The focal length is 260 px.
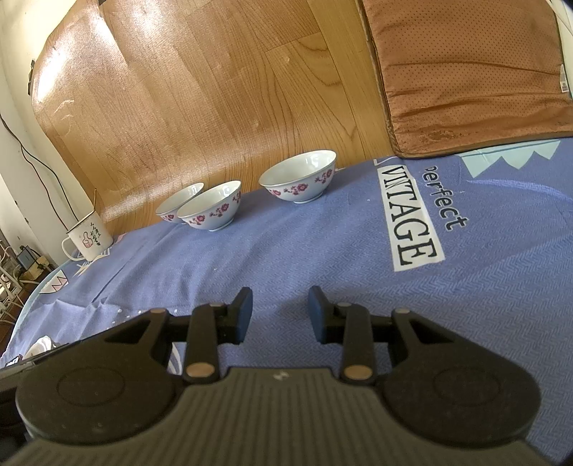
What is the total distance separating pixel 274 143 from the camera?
40.5cm

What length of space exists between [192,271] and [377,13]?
39.1 cm

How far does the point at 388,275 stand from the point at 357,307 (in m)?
0.074

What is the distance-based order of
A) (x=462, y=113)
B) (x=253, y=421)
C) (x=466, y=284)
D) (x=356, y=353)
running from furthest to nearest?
1. (x=462, y=113)
2. (x=466, y=284)
3. (x=356, y=353)
4. (x=253, y=421)

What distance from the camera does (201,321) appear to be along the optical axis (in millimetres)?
79

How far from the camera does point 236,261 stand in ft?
0.780

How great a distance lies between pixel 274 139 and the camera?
1.323 ft

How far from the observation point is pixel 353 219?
219 mm

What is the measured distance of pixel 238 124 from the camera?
40.4cm

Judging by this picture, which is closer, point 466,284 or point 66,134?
point 466,284

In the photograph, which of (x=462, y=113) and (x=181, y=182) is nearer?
(x=462, y=113)

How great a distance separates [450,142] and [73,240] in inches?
26.89

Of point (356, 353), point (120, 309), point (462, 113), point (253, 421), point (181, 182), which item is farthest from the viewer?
point (181, 182)

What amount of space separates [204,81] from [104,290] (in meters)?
0.349

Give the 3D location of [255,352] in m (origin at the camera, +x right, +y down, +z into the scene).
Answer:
(-0.013, 0.072, 0.146)

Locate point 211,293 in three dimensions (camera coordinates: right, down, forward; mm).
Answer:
(-55, 52, 211)

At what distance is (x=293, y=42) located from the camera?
1.010 ft

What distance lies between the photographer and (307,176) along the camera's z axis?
25.5 centimetres

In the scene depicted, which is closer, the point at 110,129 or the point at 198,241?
the point at 198,241

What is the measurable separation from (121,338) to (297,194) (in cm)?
22.7

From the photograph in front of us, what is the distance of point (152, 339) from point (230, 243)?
211 millimetres

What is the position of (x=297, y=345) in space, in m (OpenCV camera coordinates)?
(0.011, 0.064, 0.139)

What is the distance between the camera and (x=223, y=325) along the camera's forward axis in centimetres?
8.6
